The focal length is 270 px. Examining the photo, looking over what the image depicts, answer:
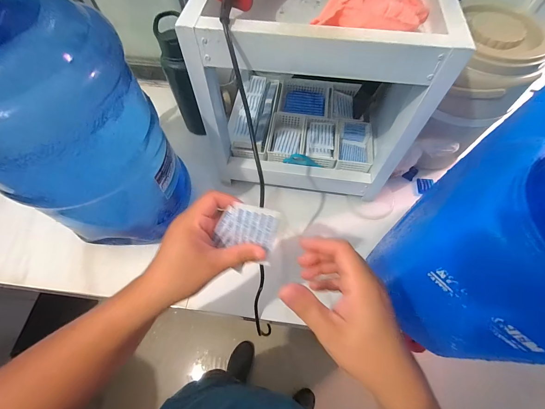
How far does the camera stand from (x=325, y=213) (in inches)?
23.87

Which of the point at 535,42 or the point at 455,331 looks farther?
the point at 535,42

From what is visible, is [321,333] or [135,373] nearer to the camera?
[321,333]

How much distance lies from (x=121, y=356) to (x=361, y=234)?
18.36 inches

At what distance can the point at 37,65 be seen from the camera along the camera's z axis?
0.274 metres

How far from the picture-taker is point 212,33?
13.03 inches

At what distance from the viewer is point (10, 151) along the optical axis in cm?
28.5

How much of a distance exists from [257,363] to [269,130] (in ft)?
3.623

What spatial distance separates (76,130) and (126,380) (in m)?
1.294

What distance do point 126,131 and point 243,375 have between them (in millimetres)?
1227

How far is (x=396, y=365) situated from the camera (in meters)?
0.226

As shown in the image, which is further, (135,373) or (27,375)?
(135,373)

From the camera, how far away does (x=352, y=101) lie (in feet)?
2.183

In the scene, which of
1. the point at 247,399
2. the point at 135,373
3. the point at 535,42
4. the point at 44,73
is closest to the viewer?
the point at 44,73

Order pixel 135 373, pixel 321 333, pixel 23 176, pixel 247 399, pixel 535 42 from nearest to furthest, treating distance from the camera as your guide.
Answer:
pixel 321 333 < pixel 23 176 < pixel 247 399 < pixel 535 42 < pixel 135 373

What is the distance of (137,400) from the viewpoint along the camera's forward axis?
117.5cm

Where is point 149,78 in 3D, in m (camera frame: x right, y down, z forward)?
(-0.367, -0.375, 0.801)

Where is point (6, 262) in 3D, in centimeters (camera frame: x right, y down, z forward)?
(-55.0, 11.9, 55.4)

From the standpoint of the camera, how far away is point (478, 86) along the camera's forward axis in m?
0.452

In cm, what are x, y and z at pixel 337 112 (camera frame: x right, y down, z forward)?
(15.5, -21.8, 63.4)

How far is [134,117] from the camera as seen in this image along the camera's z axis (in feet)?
1.233

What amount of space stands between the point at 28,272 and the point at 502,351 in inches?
30.55

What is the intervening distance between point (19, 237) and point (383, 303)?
72.2 centimetres
